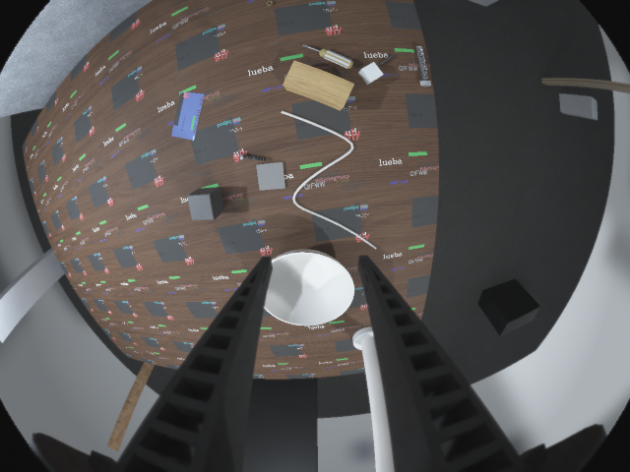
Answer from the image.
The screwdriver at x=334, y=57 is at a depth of 26.1 centimeters.
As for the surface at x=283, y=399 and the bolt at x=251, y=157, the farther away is the surface at x=283, y=399.
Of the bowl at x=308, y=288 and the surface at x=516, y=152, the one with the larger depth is the surface at x=516, y=152.
